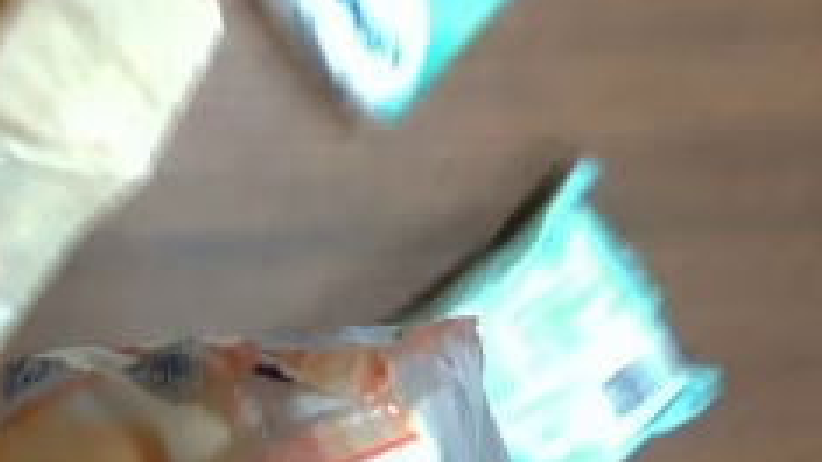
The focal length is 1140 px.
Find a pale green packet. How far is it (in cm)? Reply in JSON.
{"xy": [592, 379], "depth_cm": 31.0}
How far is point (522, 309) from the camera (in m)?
0.30
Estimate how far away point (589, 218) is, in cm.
31.3
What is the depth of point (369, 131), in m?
0.31
